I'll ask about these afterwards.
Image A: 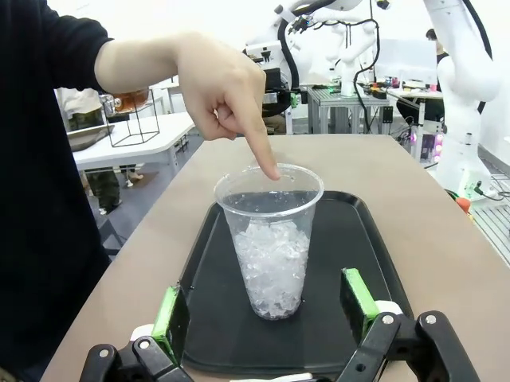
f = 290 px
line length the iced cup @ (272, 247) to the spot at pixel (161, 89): 3.73 metres
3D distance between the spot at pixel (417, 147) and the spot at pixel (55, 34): 2.71 metres
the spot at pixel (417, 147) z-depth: 2.34 metres
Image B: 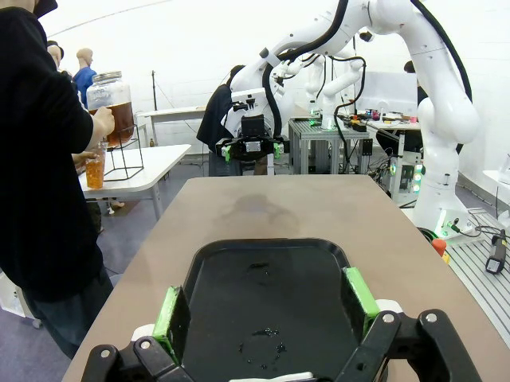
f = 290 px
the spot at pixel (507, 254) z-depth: 0.62 metres
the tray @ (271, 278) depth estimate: 0.46 metres
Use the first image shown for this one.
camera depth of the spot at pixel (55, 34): 0.30 metres
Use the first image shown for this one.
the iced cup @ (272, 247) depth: 0.23 metres
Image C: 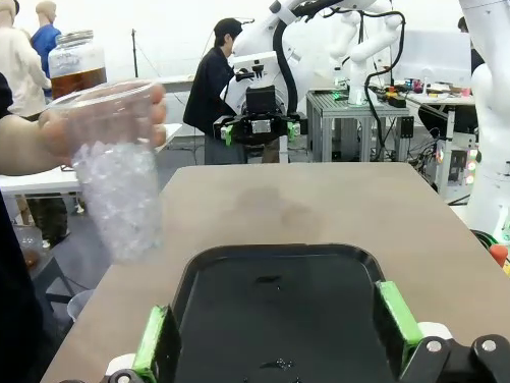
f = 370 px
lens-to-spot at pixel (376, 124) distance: 2.34 metres
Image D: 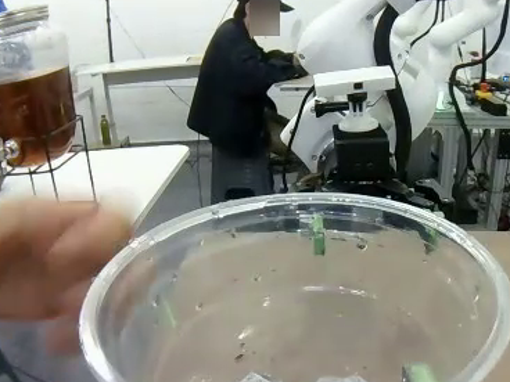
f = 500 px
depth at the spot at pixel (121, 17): 3.95 metres
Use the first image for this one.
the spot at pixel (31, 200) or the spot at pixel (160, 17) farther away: the spot at pixel (160, 17)
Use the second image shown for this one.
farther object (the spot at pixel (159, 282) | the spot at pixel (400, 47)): the spot at pixel (400, 47)
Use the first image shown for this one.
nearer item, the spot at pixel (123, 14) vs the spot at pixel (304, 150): the spot at pixel (304, 150)
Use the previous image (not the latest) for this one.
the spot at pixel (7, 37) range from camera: 1.68 metres
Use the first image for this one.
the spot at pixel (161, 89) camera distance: 3.36 metres
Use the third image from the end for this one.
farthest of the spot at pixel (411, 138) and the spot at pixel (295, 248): the spot at pixel (411, 138)
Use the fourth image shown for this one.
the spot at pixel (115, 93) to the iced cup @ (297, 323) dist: 4.18 metres
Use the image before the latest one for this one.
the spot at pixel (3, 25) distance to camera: 1.69 metres
